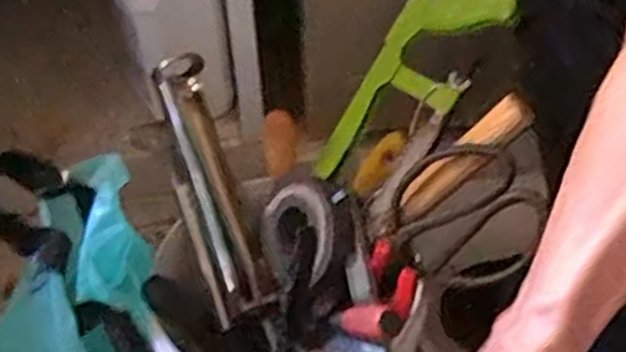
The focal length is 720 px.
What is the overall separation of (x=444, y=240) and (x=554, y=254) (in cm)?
13.9

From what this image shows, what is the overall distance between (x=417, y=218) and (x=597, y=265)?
0.185m

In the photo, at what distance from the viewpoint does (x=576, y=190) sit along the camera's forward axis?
43.8 centimetres

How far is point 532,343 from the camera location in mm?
428

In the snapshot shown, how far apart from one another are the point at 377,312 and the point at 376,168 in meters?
0.159

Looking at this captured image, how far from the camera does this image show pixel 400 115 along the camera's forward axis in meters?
0.634

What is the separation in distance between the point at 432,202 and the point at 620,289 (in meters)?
0.180

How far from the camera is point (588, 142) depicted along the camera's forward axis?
1.424ft

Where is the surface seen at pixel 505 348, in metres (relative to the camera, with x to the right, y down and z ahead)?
(0.114, 0.103, 0.443)

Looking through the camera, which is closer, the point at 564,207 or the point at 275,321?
the point at 564,207

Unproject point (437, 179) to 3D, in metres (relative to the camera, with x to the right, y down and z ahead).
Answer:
(0.096, 0.003, 0.574)

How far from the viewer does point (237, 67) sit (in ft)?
2.986

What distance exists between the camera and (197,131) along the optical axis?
0.667 meters

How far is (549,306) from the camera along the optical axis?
42.7cm

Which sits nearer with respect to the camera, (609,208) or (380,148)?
(609,208)

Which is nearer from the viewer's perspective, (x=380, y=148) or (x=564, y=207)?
(x=564, y=207)

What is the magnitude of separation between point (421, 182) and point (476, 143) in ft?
0.181

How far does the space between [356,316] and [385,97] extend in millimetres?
216

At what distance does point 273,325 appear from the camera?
2.005ft

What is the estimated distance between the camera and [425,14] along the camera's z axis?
0.634 m

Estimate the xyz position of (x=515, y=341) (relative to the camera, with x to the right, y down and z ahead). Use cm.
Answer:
(11.9, 9.8, 44.0)
